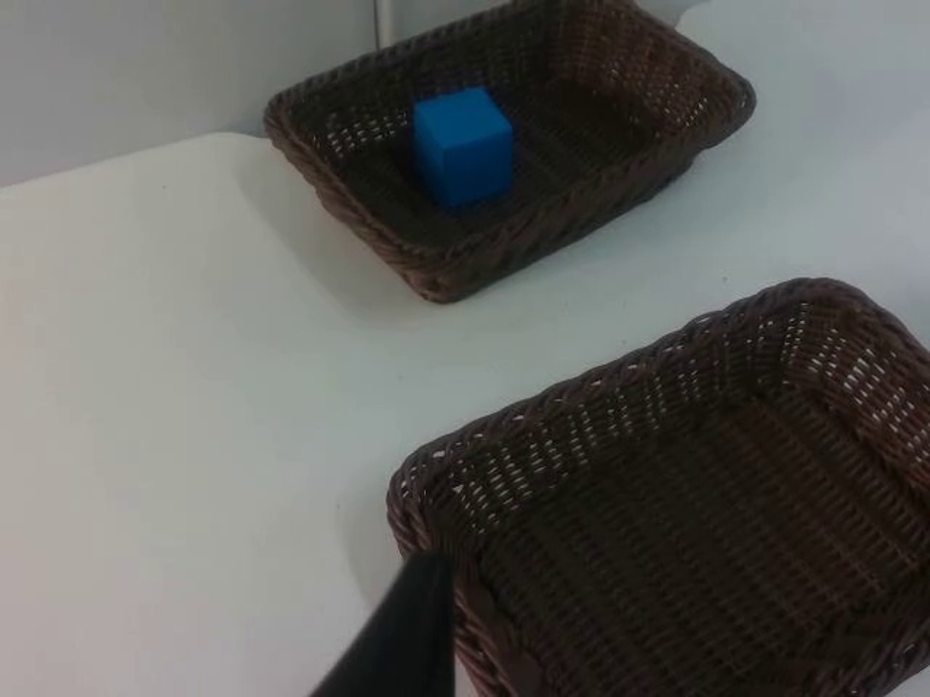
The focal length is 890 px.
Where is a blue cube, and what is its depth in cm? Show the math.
Location: (462, 137)
Endpoints: (451, 95), (477, 199)
Size in pixels = √((477 - 451)² + (199 - 95)²) = 107 px
True size ≈ 6.9 cm
Distance = focal length · true size / size in pixels = 890 · 6.9 / 107 = 57.4 cm
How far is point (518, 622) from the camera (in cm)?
42.9
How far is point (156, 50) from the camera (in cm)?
59.9
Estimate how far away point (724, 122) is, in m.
0.584
